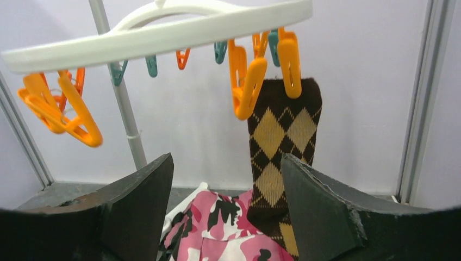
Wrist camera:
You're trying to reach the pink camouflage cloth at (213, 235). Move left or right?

Left.

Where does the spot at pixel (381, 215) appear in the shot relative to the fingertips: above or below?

Below.

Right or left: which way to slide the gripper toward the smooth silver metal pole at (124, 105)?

Left.

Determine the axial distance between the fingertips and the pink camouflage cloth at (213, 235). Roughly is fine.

6cm.

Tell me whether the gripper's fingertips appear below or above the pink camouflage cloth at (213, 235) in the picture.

Above.

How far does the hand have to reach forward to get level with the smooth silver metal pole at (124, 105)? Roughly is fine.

23cm.

